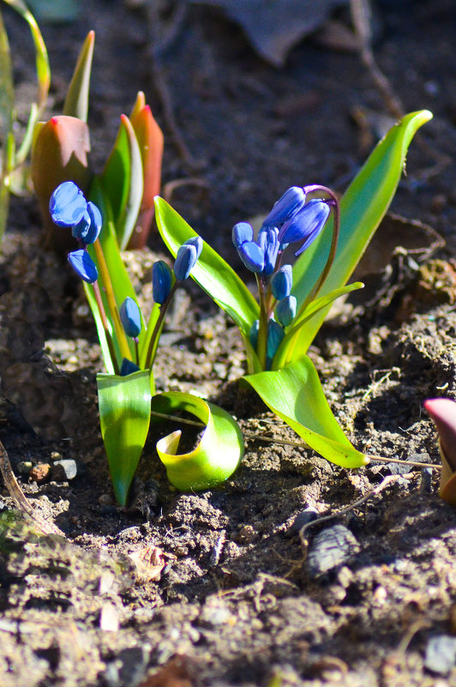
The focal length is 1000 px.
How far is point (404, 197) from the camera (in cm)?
39.4
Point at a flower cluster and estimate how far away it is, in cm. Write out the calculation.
Pixel: (270, 253)
Edge pixels: (267, 366), (294, 186)
Span in the image = √((294 − 267)² + (366 − 186)²) = 182 px
Physical span ≈ 5.0 cm
Depth = focal length × physical span / span in the image = 1000 × 5.0 / 182 = 27.5 cm
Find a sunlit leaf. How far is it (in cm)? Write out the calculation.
Pixel: (356, 219)
Edge pixels: (297, 346), (423, 110)
Span in the image = √((423 − 297)² + (346 − 110)²) = 268 px
Physical span ≈ 8.2 cm
Depth = focal length × physical span / span in the image = 1000 × 8.2 / 268 = 30.6 cm
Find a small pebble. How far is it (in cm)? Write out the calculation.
Pixel: (331, 550)
Edge pixels: (308, 570), (351, 532)
Span in the image = √((351 − 308)² + (570 − 532)²) = 57 px
Physical span ≈ 1.5 cm
Depth = focal length × physical span / span in the image = 1000 × 1.5 / 57 = 26.3 cm
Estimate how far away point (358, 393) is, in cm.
30.8
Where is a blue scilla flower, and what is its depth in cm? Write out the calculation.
Pixel: (305, 224)
Edge pixels: (286, 243), (327, 202)
Span in the image = √((327 − 286)² + (243 − 202)²) = 58 px
Physical span ≈ 1.5 cm
Depth = focal length × physical span / span in the image = 1000 × 1.5 / 58 = 25.9 cm
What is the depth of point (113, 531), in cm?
27.5
